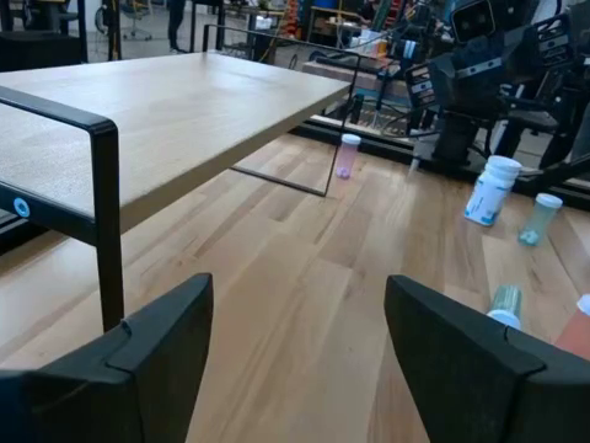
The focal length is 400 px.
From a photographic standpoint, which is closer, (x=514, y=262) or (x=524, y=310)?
(x=524, y=310)

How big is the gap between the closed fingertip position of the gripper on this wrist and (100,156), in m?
0.074

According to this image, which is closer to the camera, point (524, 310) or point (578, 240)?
point (524, 310)

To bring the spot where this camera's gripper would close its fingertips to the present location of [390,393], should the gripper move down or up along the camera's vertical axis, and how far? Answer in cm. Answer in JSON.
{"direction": "down", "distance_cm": 9.6}

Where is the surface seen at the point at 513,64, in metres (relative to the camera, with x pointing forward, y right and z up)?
(0.488, 0.259, 0.187)

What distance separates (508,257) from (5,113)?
48.9 centimetres

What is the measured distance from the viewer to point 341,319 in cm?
32.7

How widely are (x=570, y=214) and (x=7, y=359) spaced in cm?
71.9

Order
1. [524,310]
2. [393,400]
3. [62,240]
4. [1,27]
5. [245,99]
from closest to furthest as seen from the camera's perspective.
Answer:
[393,400] < [245,99] < [62,240] < [524,310] < [1,27]

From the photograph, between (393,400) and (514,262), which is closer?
(393,400)

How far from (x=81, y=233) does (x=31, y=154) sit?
6.0cm

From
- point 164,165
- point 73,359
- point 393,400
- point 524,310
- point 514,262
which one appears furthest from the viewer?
point 514,262

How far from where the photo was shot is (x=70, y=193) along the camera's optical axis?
138mm

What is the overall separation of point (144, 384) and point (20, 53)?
326.7 cm

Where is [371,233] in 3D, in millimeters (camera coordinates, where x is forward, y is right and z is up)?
(467, 88, -13)

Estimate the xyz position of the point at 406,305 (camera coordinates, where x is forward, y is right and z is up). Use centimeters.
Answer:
(9.4, 2.6, -2.0)

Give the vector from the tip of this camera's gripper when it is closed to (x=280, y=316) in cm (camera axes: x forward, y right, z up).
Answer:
(20.7, -1.5, -5.6)

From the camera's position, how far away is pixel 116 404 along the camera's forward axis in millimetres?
51

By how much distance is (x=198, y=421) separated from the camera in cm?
22.7

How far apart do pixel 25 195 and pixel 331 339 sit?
0.233 m

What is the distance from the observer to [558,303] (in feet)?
1.326

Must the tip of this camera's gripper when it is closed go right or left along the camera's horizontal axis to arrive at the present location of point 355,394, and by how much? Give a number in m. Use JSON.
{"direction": "right", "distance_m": 0.037}

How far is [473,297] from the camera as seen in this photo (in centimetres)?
38.9

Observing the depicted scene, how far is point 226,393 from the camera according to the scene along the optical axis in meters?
0.247

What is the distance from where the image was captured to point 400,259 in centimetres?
42.8

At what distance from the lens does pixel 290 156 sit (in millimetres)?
644

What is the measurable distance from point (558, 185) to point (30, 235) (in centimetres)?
74.2
